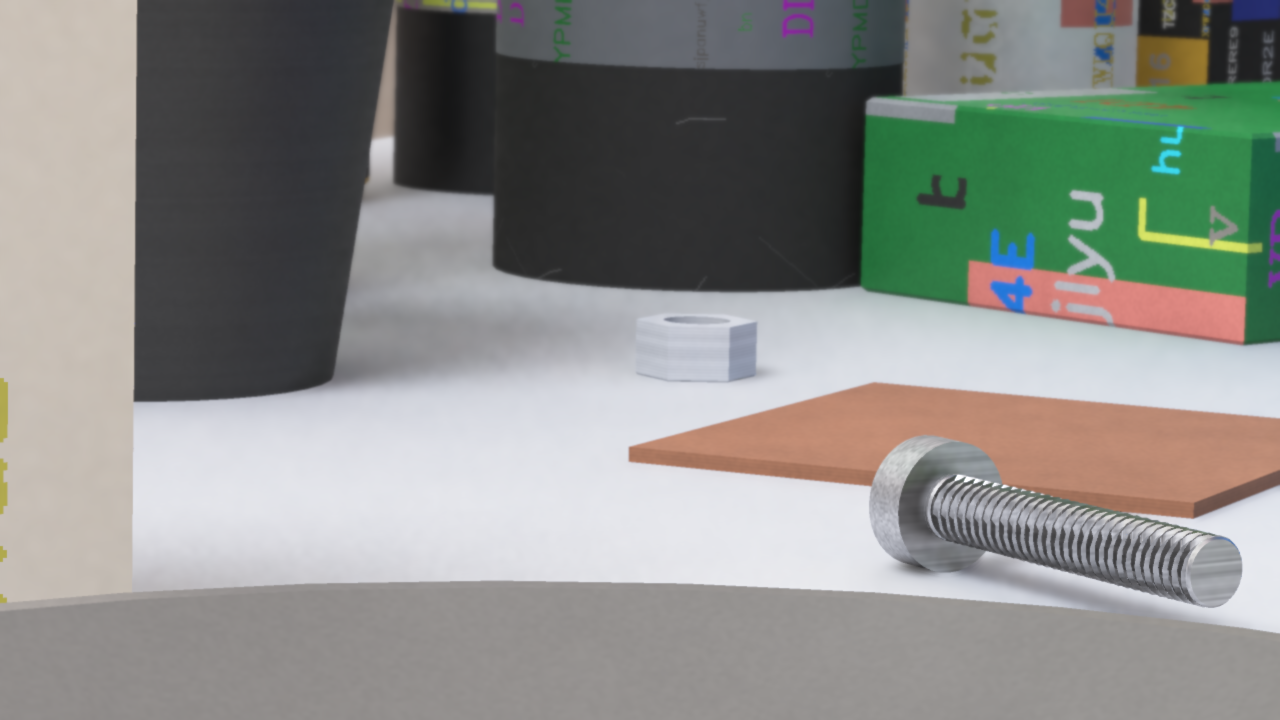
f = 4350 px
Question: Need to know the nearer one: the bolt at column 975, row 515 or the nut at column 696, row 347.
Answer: The bolt

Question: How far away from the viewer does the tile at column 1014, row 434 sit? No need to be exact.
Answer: 60 cm

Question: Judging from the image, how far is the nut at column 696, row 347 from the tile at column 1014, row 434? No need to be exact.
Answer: 8 cm

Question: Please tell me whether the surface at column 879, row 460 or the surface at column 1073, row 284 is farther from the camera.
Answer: The surface at column 1073, row 284

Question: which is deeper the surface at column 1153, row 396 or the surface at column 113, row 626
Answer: The surface at column 1153, row 396

